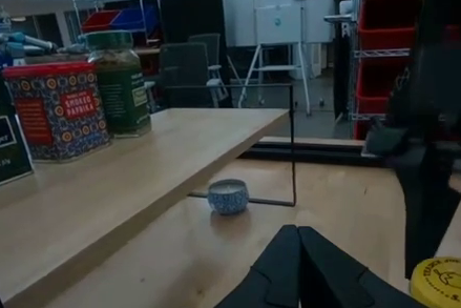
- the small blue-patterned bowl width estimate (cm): 6
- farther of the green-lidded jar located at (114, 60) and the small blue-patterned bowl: small blue-patterned bowl
